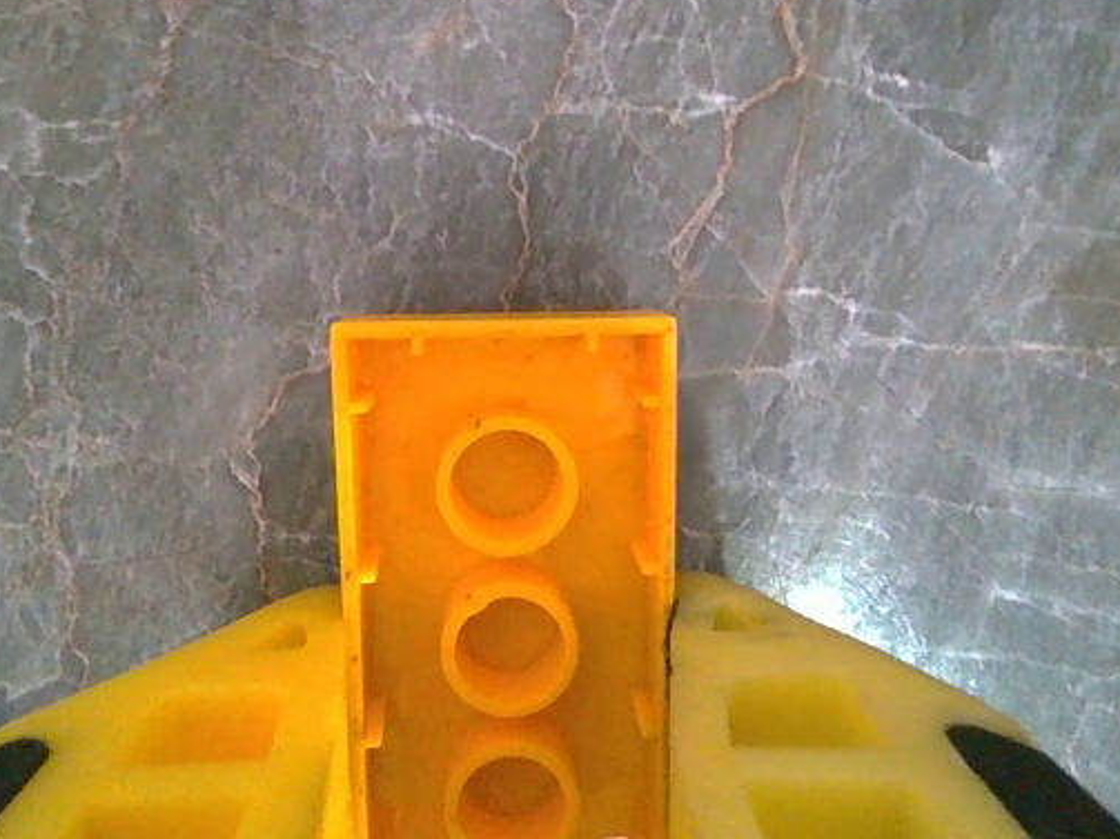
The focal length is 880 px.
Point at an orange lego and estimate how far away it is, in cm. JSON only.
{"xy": [504, 439], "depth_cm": 8.0}
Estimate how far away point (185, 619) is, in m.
0.10
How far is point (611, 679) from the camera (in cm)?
8.2
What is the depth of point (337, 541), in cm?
9.5
